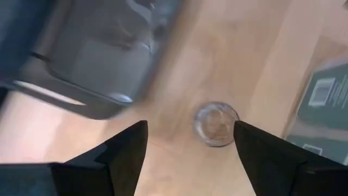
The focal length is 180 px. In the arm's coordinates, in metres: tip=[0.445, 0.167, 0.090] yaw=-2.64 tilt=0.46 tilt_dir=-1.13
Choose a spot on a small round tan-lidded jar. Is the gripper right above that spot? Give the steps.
Small round tan-lidded jar: pixel (216, 124)
Where the gripper would land: (182, 125)
Offset right in the image ≈ 0.038 m
Offset up in the image ≈ 0.001 m
Image right, in the arm's axes = (cos(yaw), sin(yaw)) = (cos(-2.64), sin(-2.64)) = (-0.877, -0.481)
Image up, in the arm's axes = (-sin(yaw), cos(yaw)) = (0.481, -0.877)
Move = offset right * image right + offset up * image up = 0.038 * (-0.877, -0.481) + 0.001 * (0.481, -0.877) = (-0.033, -0.019) m
New position = tip + move = (0.445, 0.167) + (-0.033, -0.019) = (0.412, 0.148) m
Length of the move = sqrt((-0.033)^2 + (-0.019)^2) = 0.038 m
Lined up (within 0.02 m)? 0.038 >= 0.02, so no
